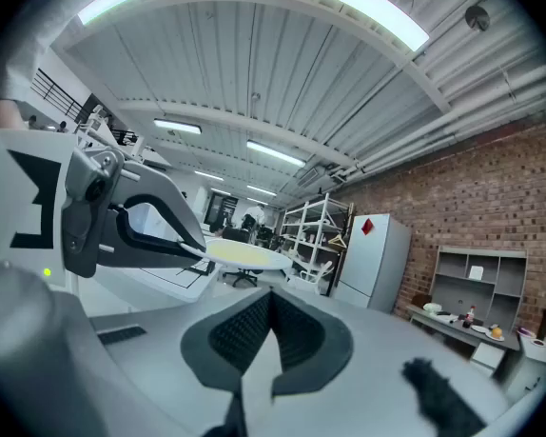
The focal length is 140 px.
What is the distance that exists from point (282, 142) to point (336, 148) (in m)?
1.096

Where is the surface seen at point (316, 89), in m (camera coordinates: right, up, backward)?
(0.552, 1.640, -1.414)

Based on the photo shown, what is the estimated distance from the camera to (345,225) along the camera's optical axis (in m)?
2.495

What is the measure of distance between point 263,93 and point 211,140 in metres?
2.179

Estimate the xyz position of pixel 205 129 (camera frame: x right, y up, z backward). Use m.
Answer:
(-1.560, 2.064, -2.820)

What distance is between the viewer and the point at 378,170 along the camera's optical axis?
2017 millimetres

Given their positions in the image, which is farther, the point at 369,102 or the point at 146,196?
the point at 369,102

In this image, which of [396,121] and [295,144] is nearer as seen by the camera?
[396,121]

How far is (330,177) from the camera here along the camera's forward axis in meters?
3.068

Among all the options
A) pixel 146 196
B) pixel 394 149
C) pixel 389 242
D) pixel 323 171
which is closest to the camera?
pixel 146 196

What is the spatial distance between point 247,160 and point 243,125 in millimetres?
1816

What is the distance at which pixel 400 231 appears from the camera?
4.016 feet

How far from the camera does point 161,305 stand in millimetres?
347

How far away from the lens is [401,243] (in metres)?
1.227

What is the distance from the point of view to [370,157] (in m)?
1.872

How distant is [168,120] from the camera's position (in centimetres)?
213.0

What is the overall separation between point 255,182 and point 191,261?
495.1 cm
